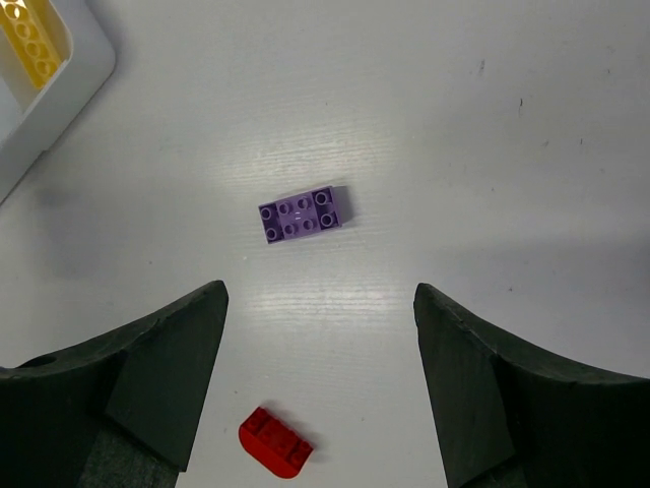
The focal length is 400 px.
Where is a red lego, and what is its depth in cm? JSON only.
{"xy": [274, 442], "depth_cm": 34.2}
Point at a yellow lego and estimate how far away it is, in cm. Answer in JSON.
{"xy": [30, 41], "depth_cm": 35.5}
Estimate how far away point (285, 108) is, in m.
0.313
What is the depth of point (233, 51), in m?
0.320
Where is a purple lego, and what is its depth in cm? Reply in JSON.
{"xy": [301, 215], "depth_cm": 30.4}
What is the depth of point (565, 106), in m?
0.249
